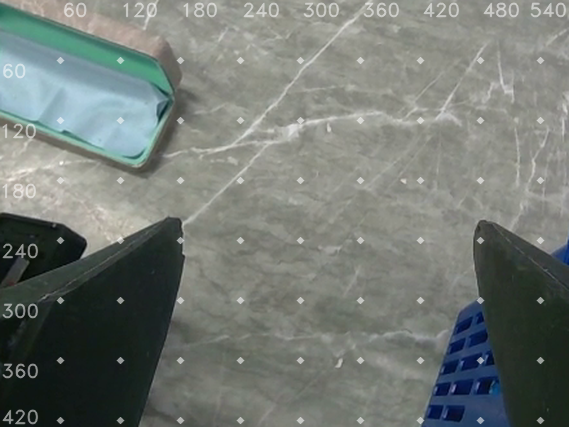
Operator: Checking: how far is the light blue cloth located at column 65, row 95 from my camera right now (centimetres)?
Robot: I'd estimate 40 centimeters.
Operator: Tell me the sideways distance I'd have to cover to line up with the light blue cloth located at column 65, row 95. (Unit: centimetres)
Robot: 22 centimeters left, approximately.
